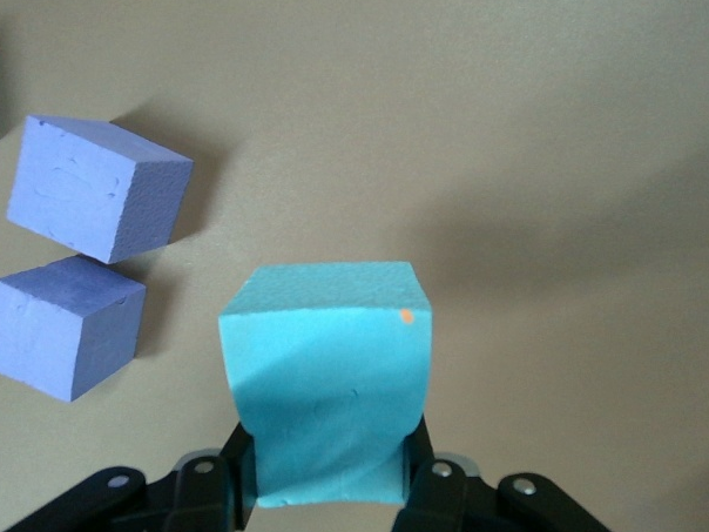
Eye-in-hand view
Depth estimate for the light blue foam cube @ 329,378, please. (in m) 0.126
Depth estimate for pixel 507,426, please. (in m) 0.291
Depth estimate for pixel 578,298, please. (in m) 0.264
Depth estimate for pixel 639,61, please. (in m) 0.231
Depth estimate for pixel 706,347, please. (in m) 0.258
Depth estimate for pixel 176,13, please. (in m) 0.265
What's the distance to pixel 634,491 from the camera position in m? 0.286
